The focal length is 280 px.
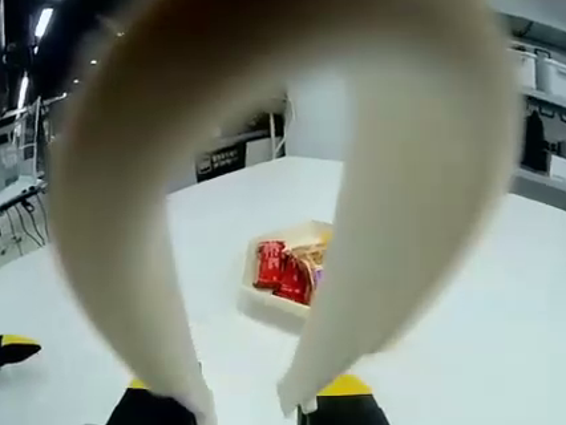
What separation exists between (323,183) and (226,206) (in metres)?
0.299

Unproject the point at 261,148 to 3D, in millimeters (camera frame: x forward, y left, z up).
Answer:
(2673, 202, 628)

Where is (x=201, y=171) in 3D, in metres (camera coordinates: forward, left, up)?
(2.243, 0.669, 0.345)

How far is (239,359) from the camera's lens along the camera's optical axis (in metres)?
0.236

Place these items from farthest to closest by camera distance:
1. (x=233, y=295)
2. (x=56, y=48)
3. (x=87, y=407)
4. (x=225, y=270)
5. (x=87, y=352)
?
1. (x=56, y=48)
2. (x=225, y=270)
3. (x=233, y=295)
4. (x=87, y=352)
5. (x=87, y=407)

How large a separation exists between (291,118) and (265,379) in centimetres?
271.3

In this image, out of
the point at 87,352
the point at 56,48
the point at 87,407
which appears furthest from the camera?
the point at 56,48

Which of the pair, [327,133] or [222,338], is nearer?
[222,338]

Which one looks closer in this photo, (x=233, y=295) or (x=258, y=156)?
(x=233, y=295)

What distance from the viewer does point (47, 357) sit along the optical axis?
199 mm

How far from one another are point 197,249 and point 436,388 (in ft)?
1.311

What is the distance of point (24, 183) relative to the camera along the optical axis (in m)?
0.561

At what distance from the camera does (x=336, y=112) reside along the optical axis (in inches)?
95.22

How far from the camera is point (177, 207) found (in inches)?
26.10

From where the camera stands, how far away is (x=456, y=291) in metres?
0.315

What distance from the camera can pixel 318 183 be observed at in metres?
0.802

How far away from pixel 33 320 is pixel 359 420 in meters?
0.422

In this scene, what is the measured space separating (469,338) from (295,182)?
2.105ft

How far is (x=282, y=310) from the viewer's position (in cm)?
30.3

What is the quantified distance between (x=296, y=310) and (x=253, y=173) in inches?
29.02

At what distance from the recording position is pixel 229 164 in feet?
8.000

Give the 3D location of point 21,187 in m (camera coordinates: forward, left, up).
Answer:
(0.539, 0.735, 0.096)
